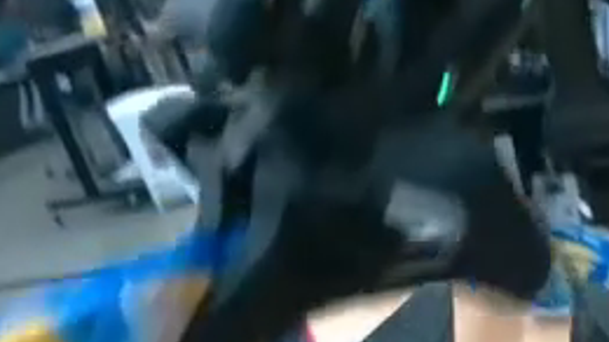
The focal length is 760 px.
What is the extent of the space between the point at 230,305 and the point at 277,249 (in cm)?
2.3

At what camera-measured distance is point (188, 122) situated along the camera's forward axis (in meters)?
0.31

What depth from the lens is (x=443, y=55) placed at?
0.879 feet

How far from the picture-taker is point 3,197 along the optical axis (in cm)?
584.2

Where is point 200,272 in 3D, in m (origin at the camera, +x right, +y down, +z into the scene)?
(-0.032, 0.033, 0.255)

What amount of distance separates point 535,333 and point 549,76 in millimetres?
221

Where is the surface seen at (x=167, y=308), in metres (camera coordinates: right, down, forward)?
(-0.041, 0.043, 0.247)

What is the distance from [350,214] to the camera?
0.782ft

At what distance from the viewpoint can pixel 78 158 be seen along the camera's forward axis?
5000 mm

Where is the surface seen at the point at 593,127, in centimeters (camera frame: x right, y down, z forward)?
(24.8, -3.8, 62.1)

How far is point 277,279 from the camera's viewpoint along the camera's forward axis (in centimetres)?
24.4

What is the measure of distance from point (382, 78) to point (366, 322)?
49.7 cm

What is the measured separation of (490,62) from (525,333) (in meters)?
0.40

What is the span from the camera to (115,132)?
482.3 cm

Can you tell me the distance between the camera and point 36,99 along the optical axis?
189.24 inches

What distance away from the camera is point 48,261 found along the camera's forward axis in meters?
4.23
